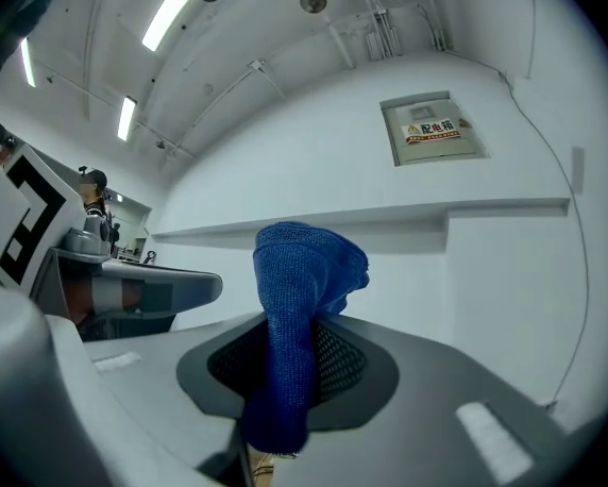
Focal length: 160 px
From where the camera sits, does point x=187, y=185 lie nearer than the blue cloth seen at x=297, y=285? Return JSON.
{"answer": false}
